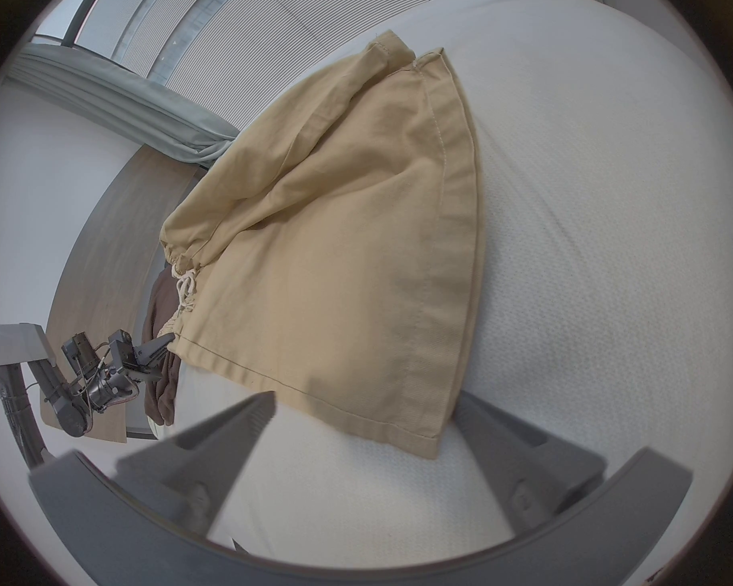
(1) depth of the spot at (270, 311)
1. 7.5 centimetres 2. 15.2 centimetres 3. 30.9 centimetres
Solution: 2
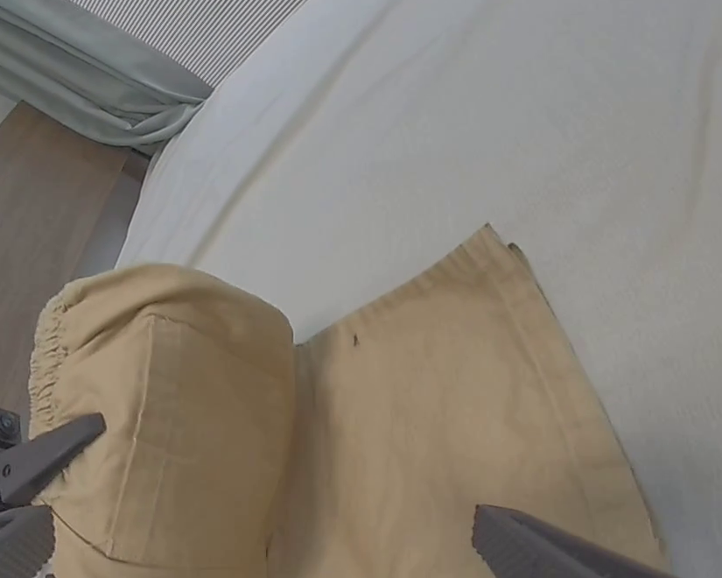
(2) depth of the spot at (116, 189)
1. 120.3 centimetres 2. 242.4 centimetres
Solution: 1
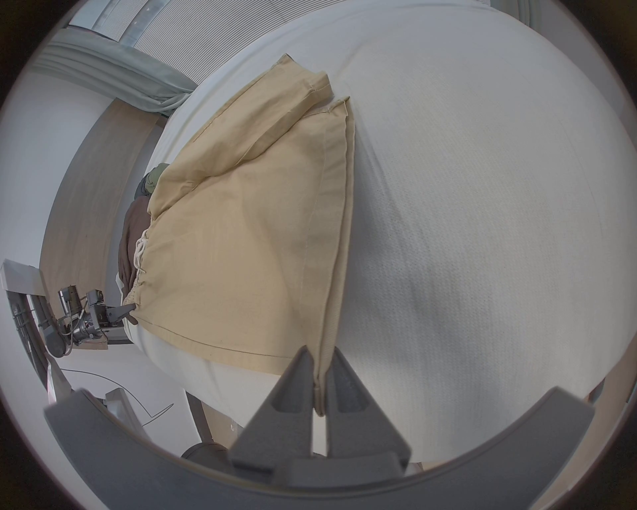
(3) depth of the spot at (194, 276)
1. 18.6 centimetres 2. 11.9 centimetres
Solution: 1
